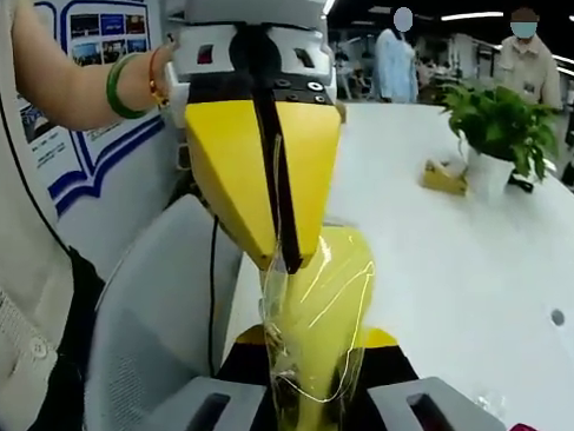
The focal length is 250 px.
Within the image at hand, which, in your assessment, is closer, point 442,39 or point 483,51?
point 483,51

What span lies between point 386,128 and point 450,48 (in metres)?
4.879

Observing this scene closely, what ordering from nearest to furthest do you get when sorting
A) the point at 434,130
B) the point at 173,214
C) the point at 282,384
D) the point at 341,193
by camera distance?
the point at 282,384 → the point at 173,214 → the point at 341,193 → the point at 434,130

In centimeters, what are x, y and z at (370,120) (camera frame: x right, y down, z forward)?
(44.3, -51.6, 122.3)

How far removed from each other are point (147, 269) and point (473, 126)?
2.551 feet

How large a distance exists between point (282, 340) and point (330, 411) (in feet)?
0.112

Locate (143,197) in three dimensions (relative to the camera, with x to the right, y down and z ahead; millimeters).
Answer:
(-1167, -139, 1769)

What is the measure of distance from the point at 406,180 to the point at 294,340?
2.303 ft

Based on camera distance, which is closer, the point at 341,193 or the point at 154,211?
the point at 341,193

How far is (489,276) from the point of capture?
13.85 inches

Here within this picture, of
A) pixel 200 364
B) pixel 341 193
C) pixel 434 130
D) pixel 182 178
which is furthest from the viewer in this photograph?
pixel 182 178

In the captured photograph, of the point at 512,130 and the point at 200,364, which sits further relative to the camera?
the point at 512,130

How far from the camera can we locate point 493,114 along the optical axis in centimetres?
41.5

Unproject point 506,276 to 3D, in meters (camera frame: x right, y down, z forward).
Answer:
(0.426, 0.125, 0.338)

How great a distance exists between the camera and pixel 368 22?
160.94 inches

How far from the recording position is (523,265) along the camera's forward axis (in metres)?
0.341

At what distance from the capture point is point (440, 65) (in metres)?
3.858

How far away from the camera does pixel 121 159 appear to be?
1.495 m

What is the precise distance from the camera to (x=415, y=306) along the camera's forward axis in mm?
347

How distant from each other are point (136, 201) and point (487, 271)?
6.765 ft

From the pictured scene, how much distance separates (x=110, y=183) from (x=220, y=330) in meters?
1.540

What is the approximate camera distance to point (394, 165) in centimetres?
75.7

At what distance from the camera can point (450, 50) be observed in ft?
11.532
